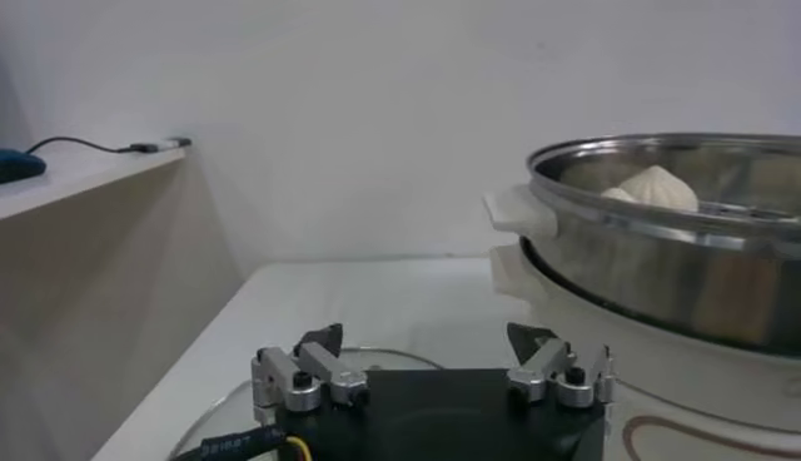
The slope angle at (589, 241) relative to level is 87°.
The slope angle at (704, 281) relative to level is 87°.
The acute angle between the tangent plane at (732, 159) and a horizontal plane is 70°.
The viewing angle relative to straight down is 69°.
